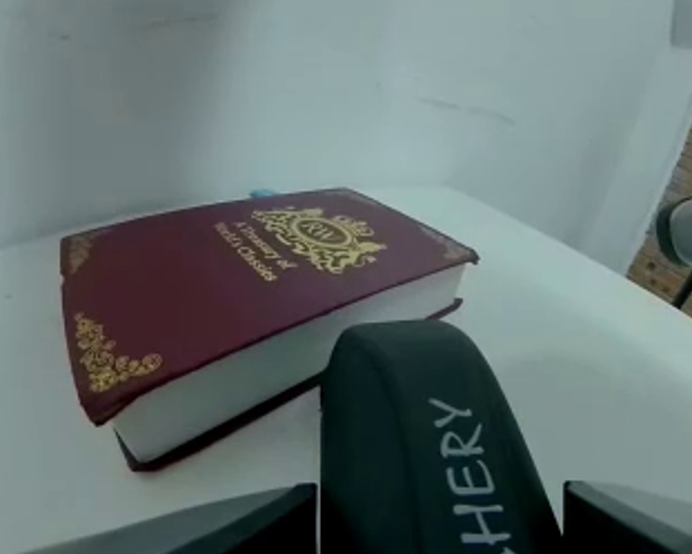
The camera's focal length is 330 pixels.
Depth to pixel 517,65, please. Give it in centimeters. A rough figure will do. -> 52 centimeters
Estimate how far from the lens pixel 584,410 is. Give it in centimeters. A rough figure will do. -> 15 centimeters
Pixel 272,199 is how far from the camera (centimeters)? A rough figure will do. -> 26 centimeters
